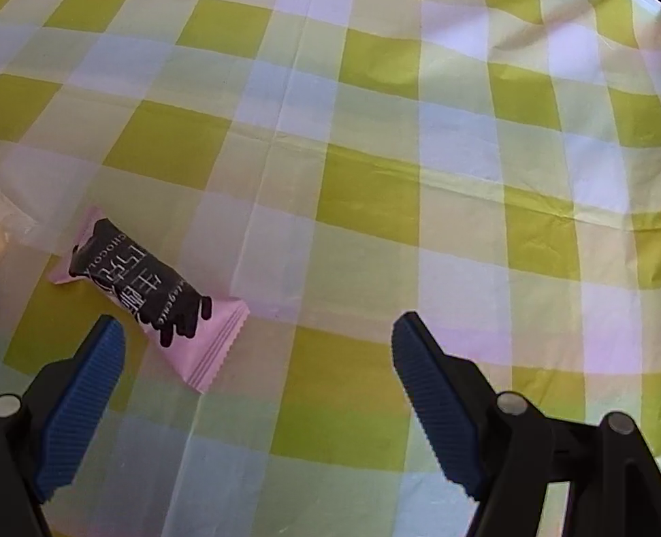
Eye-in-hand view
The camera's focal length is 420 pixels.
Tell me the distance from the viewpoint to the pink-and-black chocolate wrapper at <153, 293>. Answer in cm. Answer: 14.3 cm.
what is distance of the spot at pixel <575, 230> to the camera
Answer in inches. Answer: Roughly 9.5 in from the viewpoint.
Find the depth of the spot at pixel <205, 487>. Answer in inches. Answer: It's roughly 5.4 in from the lens.
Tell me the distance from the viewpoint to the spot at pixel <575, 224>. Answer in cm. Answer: 24.3 cm or so.
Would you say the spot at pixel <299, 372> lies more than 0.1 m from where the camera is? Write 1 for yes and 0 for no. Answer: 1
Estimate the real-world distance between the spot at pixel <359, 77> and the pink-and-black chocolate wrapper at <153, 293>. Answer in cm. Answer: Roughly 20.1 cm.
